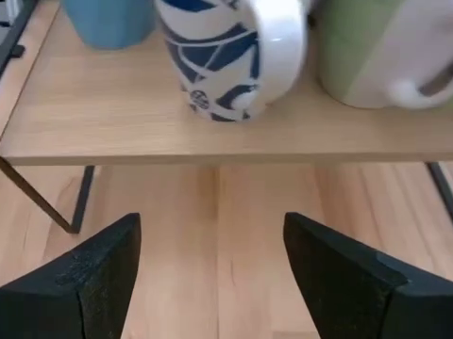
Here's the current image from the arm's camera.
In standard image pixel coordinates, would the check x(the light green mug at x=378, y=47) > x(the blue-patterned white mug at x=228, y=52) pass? Yes.
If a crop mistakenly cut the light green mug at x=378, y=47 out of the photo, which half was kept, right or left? Left.
